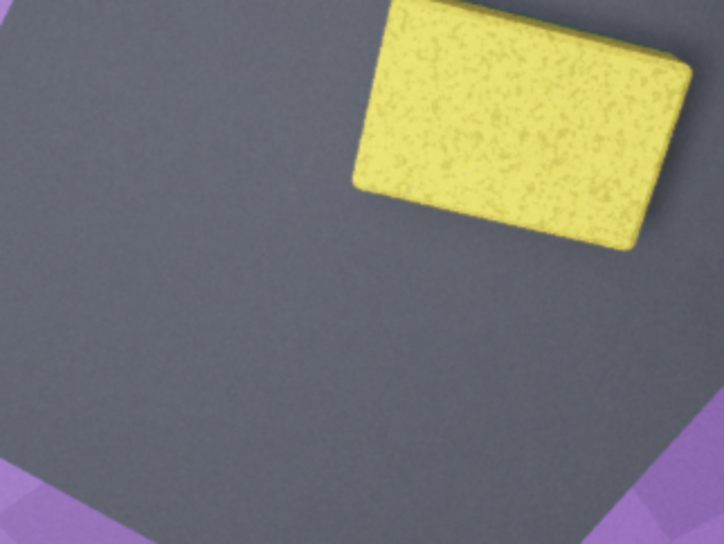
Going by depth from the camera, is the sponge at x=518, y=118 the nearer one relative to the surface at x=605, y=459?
Yes.
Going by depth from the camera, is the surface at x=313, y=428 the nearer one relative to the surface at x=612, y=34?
No.
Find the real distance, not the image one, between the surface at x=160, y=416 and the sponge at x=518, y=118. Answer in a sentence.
The distance is about 177 millimeters.
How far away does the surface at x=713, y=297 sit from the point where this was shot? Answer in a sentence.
I'd estimate 375 millimeters.
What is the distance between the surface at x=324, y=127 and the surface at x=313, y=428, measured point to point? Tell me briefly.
About 115 millimeters, straight-line.
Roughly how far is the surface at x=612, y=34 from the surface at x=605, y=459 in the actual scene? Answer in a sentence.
My estimate is 158 millimeters.
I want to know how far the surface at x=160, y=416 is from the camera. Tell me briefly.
403 millimeters or so.
